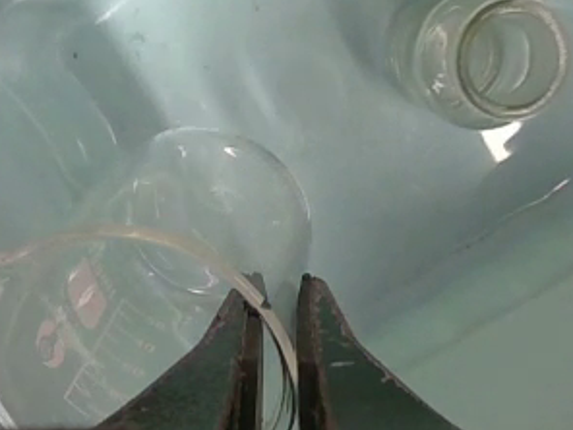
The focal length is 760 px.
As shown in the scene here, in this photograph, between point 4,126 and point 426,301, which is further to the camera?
point 426,301

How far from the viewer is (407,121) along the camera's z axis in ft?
0.959

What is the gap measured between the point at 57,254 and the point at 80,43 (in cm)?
10.5

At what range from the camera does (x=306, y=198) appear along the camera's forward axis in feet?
0.980

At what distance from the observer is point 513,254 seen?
0.298m

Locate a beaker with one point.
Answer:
[111,316]

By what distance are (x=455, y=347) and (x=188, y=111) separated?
133mm

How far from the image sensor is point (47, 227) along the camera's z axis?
223 mm

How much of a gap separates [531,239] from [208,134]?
5.21 inches

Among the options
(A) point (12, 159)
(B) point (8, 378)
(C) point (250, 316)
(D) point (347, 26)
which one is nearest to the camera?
(C) point (250, 316)

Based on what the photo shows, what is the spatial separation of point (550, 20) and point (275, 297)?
126 mm

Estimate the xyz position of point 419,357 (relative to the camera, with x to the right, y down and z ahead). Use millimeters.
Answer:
(48, 52, 277)

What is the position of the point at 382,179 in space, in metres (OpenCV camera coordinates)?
(0.038, -0.014, 0.298)

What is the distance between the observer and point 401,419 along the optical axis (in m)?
0.082

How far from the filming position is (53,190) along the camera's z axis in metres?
0.239

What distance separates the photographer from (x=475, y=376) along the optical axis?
9.74 inches

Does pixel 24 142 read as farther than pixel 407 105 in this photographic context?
No

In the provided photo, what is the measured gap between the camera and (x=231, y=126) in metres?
0.293
